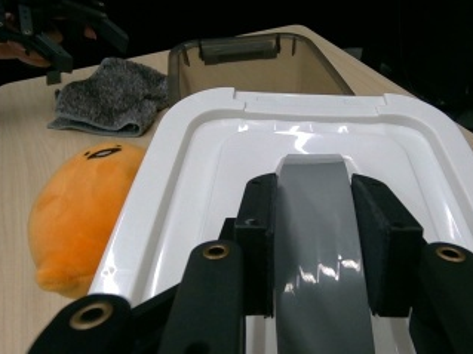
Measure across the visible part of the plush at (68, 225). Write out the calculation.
Physical size ≈ 12.7 cm
Opposite edges: (43, 289), (103, 142)
Size in pixels = √((103 − 43)² + (289 − 142)²) = 159 px
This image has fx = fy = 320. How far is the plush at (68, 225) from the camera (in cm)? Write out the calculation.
Depth = focal length × physical size / size in pixels = 320 × 12.7 / 159 = 25.6 cm
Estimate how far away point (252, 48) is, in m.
0.393
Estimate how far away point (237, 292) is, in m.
0.056
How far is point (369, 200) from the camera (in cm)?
8.2
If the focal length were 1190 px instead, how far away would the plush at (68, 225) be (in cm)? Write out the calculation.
Depth = focal length × physical size / size in pixels = 1190 × 12.7 / 159 = 95.1 cm
